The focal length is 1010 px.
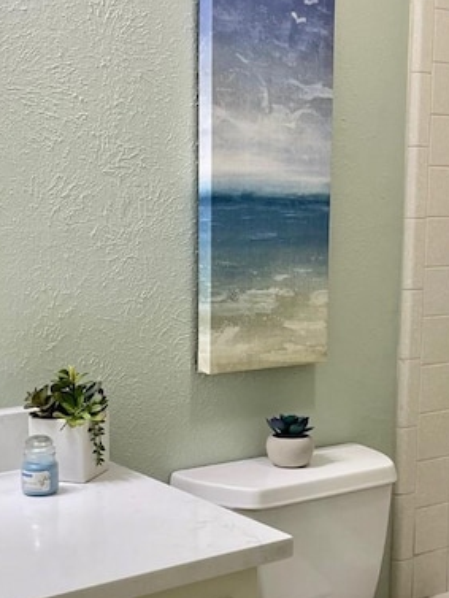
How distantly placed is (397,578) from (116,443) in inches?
30.9

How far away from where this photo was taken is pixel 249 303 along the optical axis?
191 cm

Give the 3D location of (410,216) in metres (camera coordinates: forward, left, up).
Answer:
(2.17, -0.39, 0.17)

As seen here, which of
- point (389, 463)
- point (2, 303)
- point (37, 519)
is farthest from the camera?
point (389, 463)

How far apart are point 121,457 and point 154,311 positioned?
0.90 ft

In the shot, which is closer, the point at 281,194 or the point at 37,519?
the point at 37,519

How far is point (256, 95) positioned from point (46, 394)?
683 mm

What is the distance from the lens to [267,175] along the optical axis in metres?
1.91

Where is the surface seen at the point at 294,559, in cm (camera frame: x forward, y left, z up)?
(184, -13, -48)

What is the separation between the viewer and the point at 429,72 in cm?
216

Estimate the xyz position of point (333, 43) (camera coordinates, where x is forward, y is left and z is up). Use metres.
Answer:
(2.01, -0.21, 0.50)

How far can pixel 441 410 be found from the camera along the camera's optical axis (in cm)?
226

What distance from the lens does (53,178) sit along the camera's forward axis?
1.69m

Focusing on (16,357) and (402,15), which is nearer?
(16,357)

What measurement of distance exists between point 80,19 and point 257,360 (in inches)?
27.5

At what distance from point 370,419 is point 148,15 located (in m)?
0.96

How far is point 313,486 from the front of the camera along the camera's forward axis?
1.83m

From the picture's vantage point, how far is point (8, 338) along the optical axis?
1.66 m

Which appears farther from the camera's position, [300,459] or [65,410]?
[300,459]

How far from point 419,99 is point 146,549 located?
49.3 inches

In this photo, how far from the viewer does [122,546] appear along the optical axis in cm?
129

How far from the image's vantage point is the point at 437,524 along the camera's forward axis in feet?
7.43

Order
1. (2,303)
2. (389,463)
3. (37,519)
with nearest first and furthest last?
(37,519) → (2,303) → (389,463)
